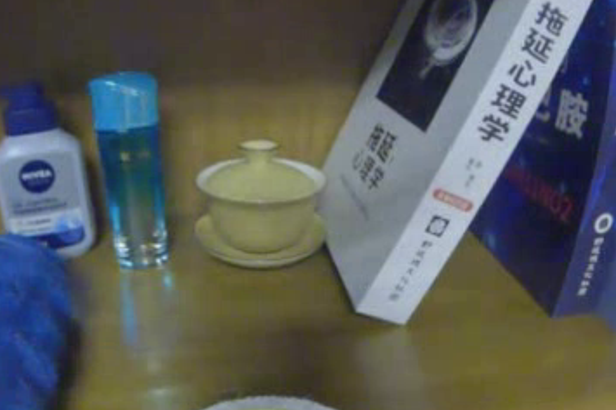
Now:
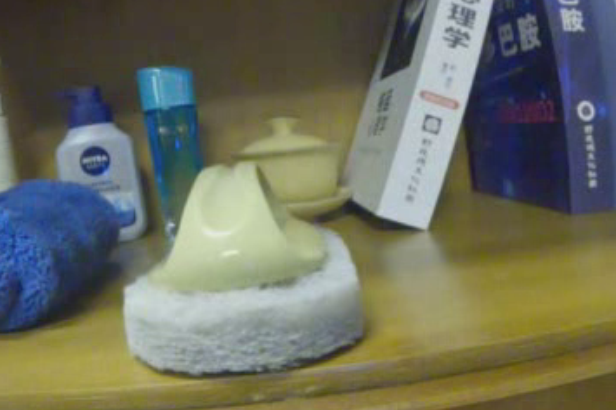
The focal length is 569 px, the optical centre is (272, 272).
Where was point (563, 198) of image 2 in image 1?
[548, 296]
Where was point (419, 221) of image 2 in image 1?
[399, 317]
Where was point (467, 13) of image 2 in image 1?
[516, 98]
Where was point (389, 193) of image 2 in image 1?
[374, 291]
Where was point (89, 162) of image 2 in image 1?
[30, 178]
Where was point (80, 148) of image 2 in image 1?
[19, 162]
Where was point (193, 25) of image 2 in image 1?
out of view
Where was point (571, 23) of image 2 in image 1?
out of view
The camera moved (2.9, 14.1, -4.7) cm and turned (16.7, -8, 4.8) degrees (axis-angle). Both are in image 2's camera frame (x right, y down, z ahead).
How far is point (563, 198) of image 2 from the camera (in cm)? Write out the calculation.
Match in image 1: (548, 296)
Lens distortion: too large to triangulate
Estimated depth ~ 32.3 cm
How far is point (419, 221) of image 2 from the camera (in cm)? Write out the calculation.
Match in image 1: (399, 317)
Lens distortion: too large to triangulate
Estimated depth ~ 32.1 cm
